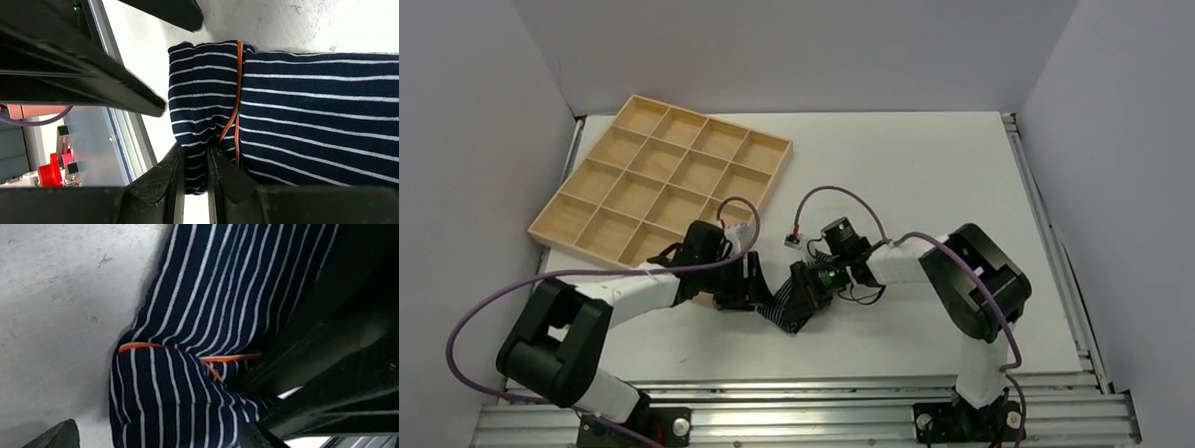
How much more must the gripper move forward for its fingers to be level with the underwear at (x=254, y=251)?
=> 6.9 cm
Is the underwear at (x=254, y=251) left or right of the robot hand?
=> right
